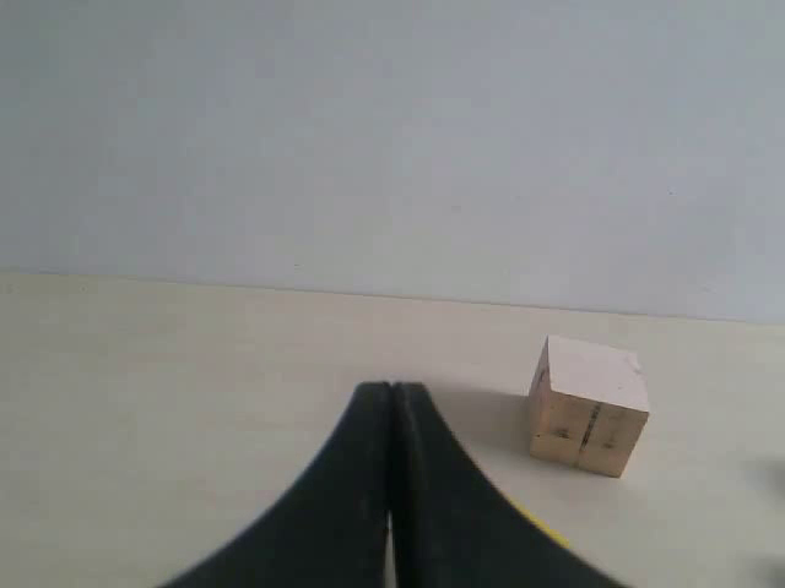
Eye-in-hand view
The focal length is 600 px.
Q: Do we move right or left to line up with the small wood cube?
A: right
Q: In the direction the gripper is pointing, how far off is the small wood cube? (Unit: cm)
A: 32.2 cm
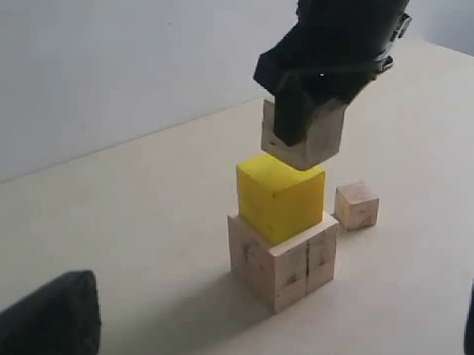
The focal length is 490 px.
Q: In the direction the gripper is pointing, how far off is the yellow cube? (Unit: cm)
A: 29.2 cm
